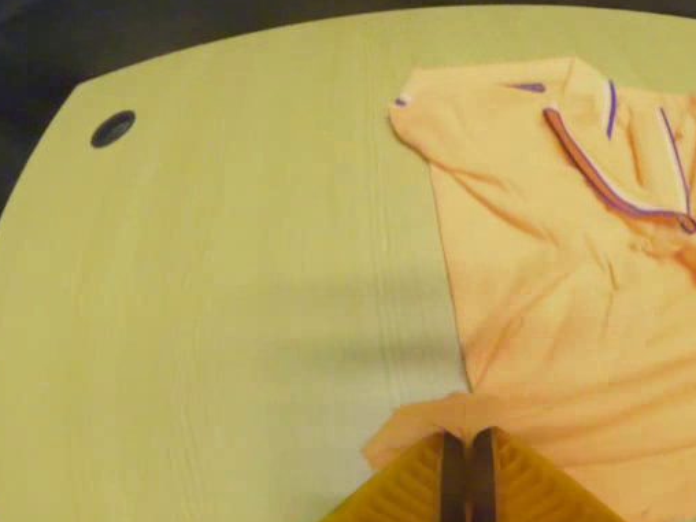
In terms of distance from the camera, does the striped collar seen at x=617, y=158 exceed the orange polo shirt seen at x=603, y=295?
Answer: yes
need distance the orange polo shirt seen at x=603, y=295 to the striped collar seen at x=617, y=158
No need to be exact.
Answer: 5 inches
Guess how far the spot at pixel x=655, y=282 is from the lens. No need to be exact.
Answer: 8 inches
What's the z-distance of the pale wooden table seen at x=206, y=295 from the camera? No need to be exact.
Answer: 11 inches
What is the depth separation between the spot at pixel x=450, y=340 and the spot at pixel x=421, y=70, the farther of the two? No need to be exact.
Answer: 5 inches
